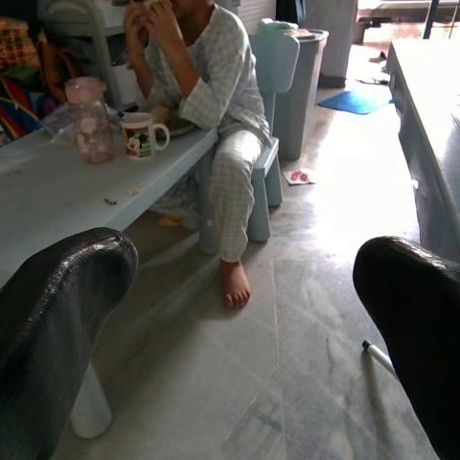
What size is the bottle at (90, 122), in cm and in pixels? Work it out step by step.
Real size ≈ 19.6 cm
Opposite edges: (83, 77), (97, 163)
Apparent size = √((97 - 83)² + (163 - 77)²) = 87 px
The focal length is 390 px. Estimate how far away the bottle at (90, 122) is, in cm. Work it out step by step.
Distance = focal length × real size / apparent size = 390 × 19.6 / 87 = 87.9 cm
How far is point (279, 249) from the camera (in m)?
1.401
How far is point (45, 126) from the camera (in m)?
1.136
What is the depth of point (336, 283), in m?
1.256
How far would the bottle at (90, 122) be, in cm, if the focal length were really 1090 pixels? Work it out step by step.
Distance = focal length × real size / apparent size = 1090 × 19.6 / 87 = 245.6 cm
